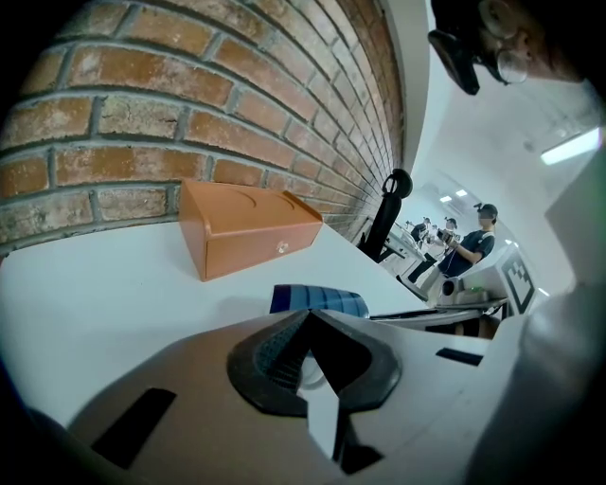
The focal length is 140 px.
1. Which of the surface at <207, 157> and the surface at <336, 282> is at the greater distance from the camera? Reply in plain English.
the surface at <336, 282>
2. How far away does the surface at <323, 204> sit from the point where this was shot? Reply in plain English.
The depth is 22.7 inches.
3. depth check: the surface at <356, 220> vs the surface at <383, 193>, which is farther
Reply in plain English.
The surface at <356, 220>.
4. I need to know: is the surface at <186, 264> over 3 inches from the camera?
yep
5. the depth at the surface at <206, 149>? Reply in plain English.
6.8 inches.
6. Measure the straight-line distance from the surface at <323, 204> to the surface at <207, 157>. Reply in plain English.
Straight line: 17.9 inches.
